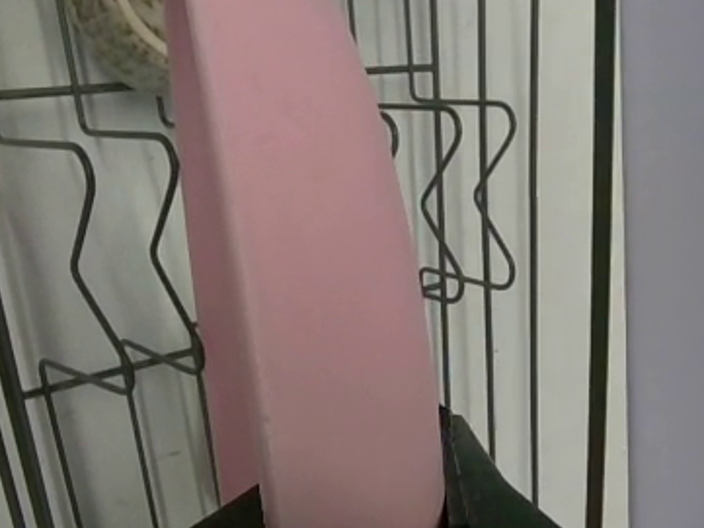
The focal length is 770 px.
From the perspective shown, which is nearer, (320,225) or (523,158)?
(320,225)

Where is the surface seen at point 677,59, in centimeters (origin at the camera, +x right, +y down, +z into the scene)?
(19.2, -12.1, 44.7)

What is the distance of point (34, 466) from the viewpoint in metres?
0.33

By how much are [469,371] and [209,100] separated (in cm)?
37.9

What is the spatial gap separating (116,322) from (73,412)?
0.139 feet

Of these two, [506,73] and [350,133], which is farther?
[506,73]

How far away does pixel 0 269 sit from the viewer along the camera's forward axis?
311 millimetres

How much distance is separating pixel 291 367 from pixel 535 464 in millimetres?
449

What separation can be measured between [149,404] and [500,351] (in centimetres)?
21.1

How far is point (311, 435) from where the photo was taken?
0.254ft

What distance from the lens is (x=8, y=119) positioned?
30.5 centimetres

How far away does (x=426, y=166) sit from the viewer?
0.41m

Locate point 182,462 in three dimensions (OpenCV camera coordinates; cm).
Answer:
(-7.9, 9.4, 36.1)

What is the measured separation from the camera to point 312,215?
8.4cm

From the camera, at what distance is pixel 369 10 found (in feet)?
1.23

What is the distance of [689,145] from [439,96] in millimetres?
168

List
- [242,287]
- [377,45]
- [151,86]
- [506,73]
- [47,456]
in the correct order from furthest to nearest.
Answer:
[506,73] > [377,45] > [47,456] > [151,86] > [242,287]

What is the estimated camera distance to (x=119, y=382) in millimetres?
341

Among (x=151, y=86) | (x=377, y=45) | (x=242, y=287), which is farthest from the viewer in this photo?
(x=377, y=45)

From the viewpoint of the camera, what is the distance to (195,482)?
36.5cm

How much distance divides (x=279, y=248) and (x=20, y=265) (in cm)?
26.4

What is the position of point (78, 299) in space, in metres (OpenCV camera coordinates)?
(-0.112, 0.015, 0.327)

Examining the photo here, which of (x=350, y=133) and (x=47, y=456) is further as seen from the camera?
(x=47, y=456)
